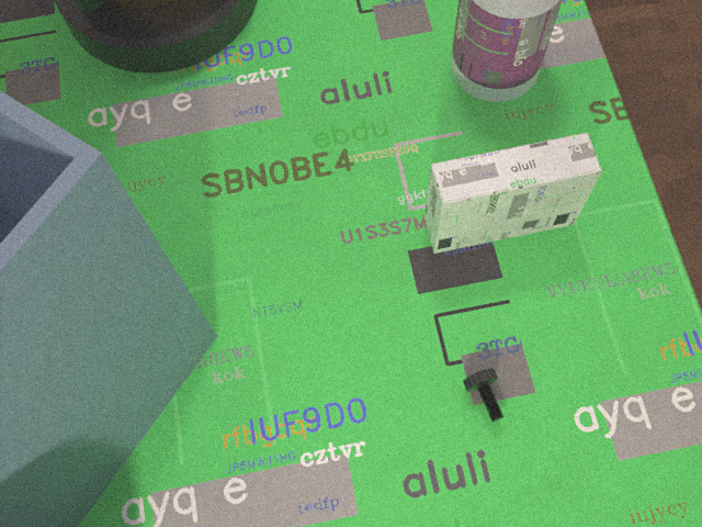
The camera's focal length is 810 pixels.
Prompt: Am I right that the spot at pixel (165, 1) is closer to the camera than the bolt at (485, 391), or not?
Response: Nope.

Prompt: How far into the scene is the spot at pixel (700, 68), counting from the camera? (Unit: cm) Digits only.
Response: 163.2

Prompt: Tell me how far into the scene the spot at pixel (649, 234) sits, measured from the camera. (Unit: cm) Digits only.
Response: 50.2

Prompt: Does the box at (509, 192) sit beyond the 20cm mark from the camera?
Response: Yep.

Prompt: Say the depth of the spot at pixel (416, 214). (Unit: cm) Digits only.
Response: 51.2

